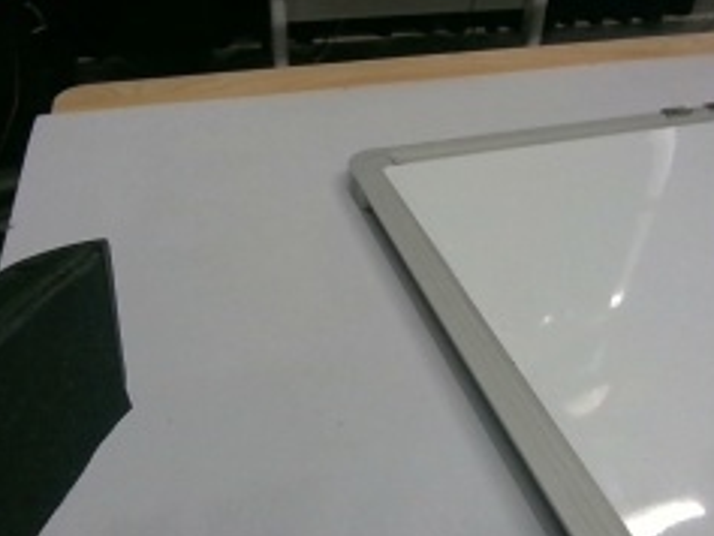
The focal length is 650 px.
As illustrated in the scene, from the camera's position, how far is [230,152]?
378mm

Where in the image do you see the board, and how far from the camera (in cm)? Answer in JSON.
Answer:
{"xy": [525, 254], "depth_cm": 28.7}

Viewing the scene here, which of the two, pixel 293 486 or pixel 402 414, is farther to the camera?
pixel 402 414

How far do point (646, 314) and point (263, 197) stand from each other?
0.192 meters

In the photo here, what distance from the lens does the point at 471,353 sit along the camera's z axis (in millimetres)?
237

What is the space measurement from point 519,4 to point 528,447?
1881 mm

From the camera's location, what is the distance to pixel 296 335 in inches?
10.26

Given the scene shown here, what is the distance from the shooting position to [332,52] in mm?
1944

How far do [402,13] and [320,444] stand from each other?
1742mm

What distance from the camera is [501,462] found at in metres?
0.215

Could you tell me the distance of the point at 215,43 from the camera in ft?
5.889

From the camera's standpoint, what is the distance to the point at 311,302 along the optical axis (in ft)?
0.904

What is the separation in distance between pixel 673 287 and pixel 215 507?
20.0cm

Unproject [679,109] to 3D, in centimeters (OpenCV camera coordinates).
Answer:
(20.4, -10.0, 40.1)

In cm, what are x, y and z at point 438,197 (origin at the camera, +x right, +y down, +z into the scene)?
(4.0, -3.5, 32.2)

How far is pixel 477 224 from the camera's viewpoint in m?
0.304

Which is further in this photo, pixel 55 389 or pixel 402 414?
pixel 402 414

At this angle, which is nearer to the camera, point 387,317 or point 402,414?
point 402,414
